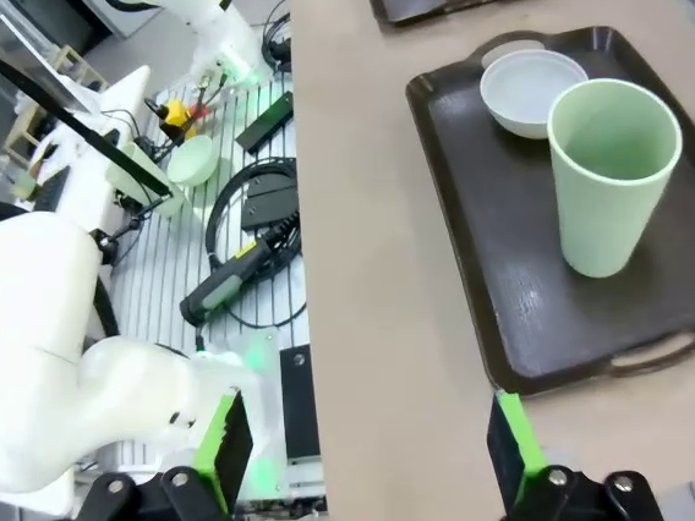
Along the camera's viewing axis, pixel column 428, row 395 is 36.9 cm out.
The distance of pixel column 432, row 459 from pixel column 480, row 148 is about 31.2 cm.
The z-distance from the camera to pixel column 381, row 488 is 34.9 cm.
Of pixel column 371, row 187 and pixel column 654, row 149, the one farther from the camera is pixel column 371, row 187.
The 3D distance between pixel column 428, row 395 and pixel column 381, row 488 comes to 9.3 cm.
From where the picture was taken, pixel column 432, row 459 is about 34.4 cm away.
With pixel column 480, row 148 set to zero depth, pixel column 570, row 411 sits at -13.3 cm.
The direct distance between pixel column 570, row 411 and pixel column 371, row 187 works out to 31.0 cm.
